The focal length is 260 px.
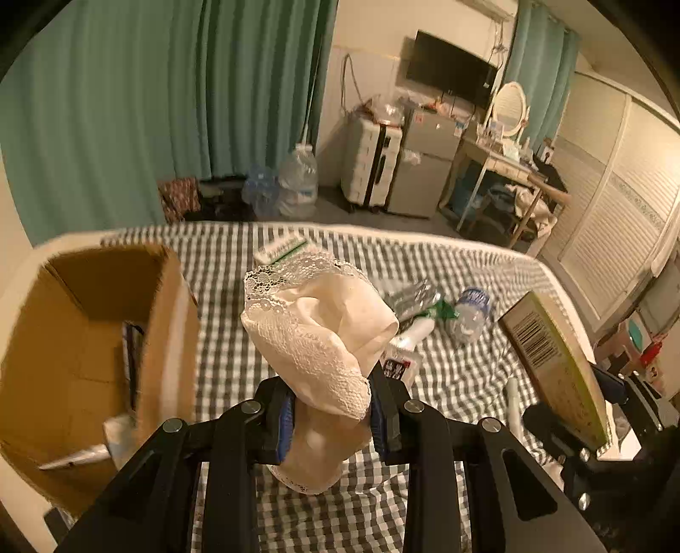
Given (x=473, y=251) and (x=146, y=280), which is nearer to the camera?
(x=146, y=280)

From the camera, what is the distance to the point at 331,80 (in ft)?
4.413

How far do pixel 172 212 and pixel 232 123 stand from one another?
0.813 m

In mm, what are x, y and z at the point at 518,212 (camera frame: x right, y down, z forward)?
(1151, -476, 1255)

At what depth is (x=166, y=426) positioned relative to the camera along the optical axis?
6.3 cm

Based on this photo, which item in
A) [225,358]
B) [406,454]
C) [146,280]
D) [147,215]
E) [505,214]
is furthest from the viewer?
[505,214]

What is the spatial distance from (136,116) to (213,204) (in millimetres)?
764

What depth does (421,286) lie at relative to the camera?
37.6 cm

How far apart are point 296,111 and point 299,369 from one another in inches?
76.08

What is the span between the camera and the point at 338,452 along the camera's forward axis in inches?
3.99

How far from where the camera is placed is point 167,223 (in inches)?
48.48

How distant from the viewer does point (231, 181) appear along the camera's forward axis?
69.71 inches

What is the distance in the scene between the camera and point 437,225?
1779 millimetres

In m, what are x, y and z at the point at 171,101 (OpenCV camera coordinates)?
(-0.928, -1.100, 1.015)

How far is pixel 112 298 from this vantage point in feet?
0.852

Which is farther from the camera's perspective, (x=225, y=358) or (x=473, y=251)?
(x=473, y=251)

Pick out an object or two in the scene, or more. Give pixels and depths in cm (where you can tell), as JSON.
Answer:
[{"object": "white tube", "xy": [410, 335], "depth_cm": 33.4}, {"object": "open cardboard box", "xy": [85, 340]}, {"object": "white lace-trimmed cloth", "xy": [322, 332]}, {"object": "crushed plastic bottle", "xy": [469, 314], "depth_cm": 34.8}, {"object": "checked cover", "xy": [238, 340], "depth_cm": 32.5}, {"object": "small green-and-white packet", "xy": [280, 249], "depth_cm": 31.6}]

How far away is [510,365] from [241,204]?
5.077 ft
